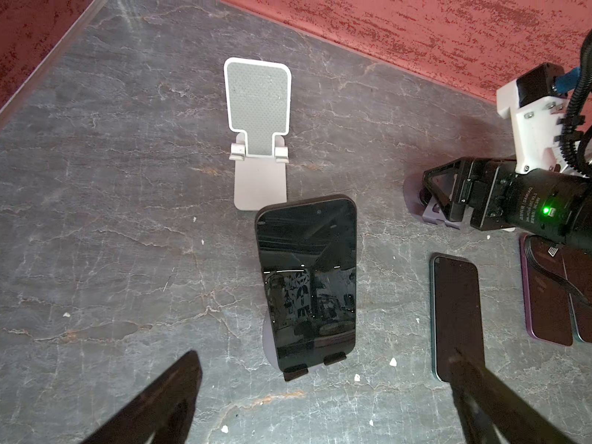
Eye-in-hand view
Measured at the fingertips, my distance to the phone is 9cm.
